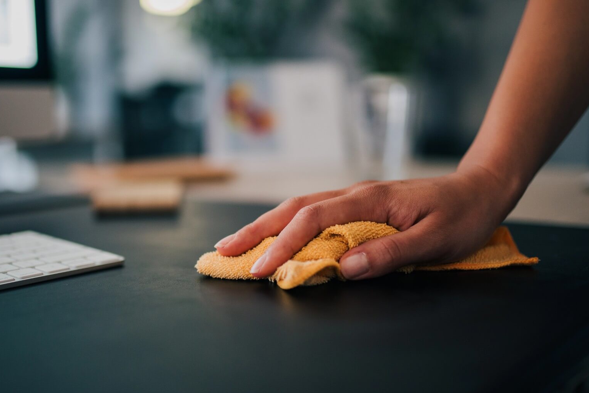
Verify: the point at 499,159 has smaller depth from the camera than the yellow microfiber cloth. (Y/N) -> N
Verify: the point at 557,48 has smaller depth from the camera than the point at 239,267. (Y/N) -> N
how about the point at 560,70, is it farther than 0.2m from the camera
(Y/N) -> Y
